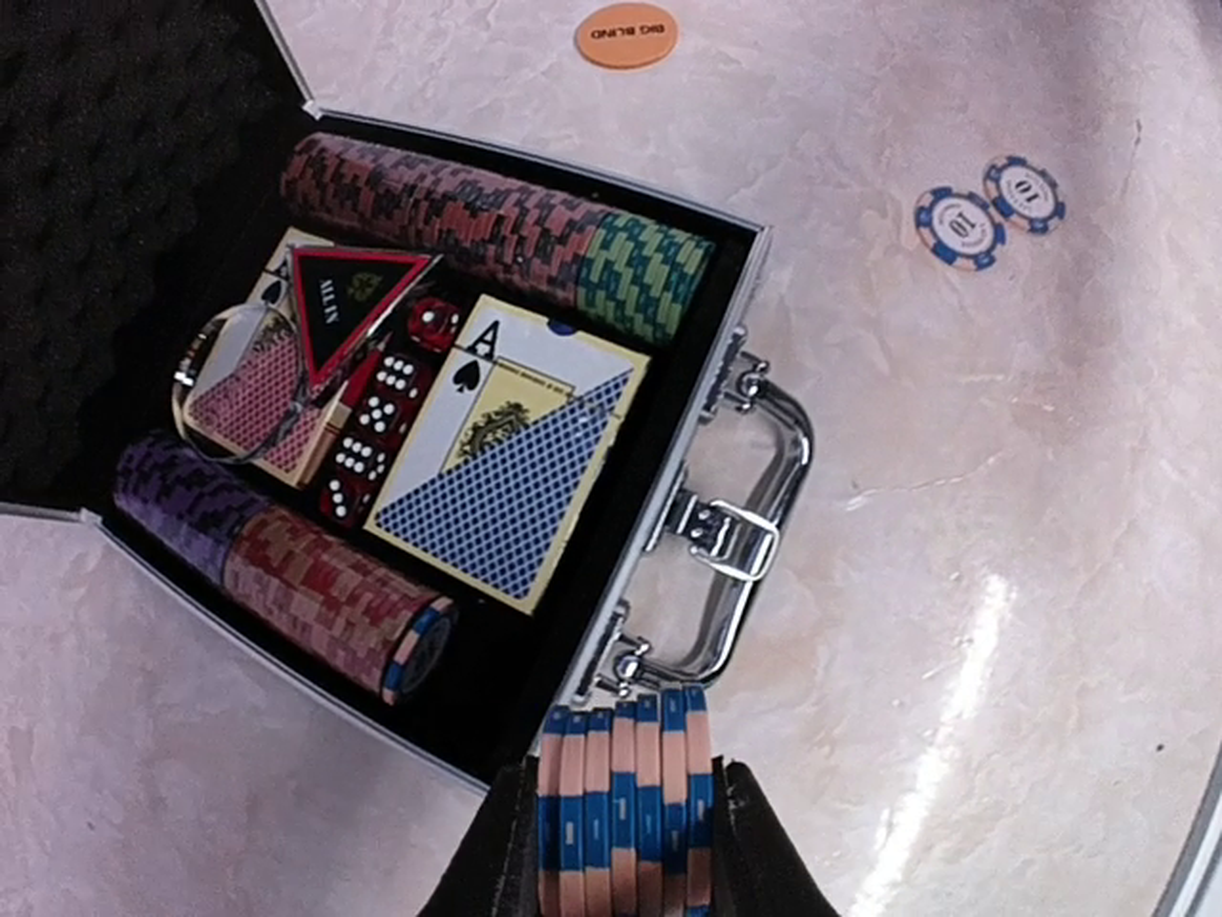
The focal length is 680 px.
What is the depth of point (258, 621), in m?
0.203
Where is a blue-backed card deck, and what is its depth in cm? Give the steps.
Position in the image: (493, 472)
Edges: (447, 572), (562, 325)
Span in pixels = √((562 − 447)² + (572 − 325)²) = 272 px
Real span ≈ 8.9 cm
Distance = focal length × real span / span in pixels = 680 × 8.9 / 272 = 22.2 cm
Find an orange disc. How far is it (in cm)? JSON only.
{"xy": [625, 37], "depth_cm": 28.2}
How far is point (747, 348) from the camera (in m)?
0.239
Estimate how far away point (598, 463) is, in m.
0.209
